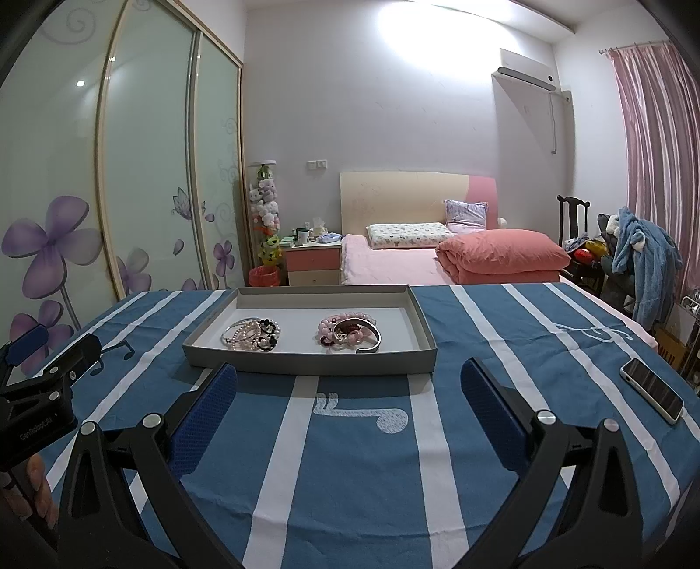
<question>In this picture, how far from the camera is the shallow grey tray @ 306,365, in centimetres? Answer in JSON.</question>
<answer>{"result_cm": 30}</answer>
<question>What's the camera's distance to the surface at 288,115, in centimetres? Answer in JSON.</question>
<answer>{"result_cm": 204}</answer>
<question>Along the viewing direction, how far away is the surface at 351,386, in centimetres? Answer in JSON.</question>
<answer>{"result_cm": 29}</answer>
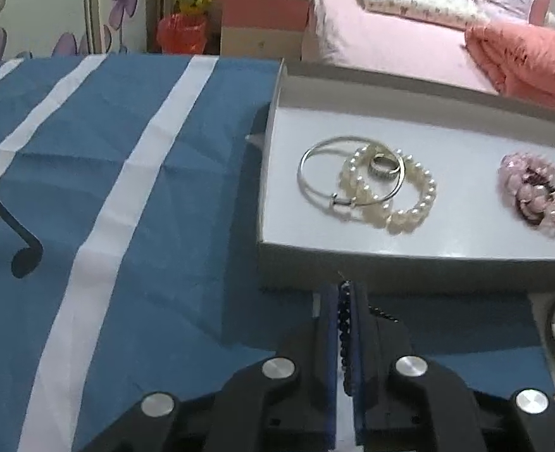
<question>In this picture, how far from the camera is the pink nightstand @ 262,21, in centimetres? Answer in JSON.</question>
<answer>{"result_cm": 175}</answer>
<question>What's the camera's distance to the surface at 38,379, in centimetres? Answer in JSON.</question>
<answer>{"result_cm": 15}</answer>
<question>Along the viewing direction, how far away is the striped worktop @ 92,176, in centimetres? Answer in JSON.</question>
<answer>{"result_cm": 25}</answer>
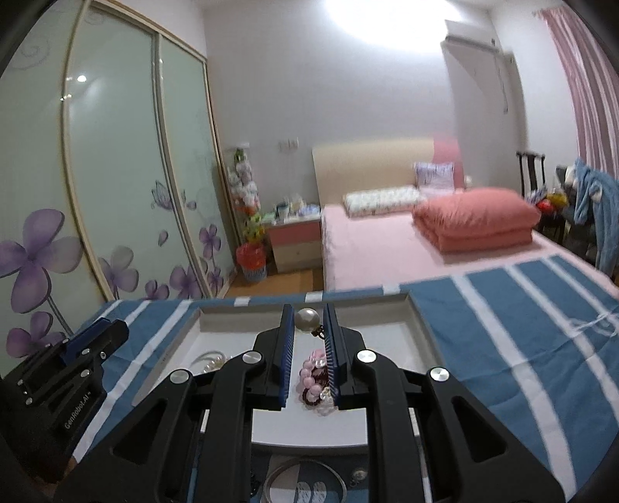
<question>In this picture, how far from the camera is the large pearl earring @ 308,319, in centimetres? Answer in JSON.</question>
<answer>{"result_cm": 12}</answer>
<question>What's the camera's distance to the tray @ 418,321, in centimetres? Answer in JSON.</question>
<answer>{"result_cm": 27}</answer>
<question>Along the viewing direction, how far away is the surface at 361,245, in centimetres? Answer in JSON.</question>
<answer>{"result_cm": 133}</answer>
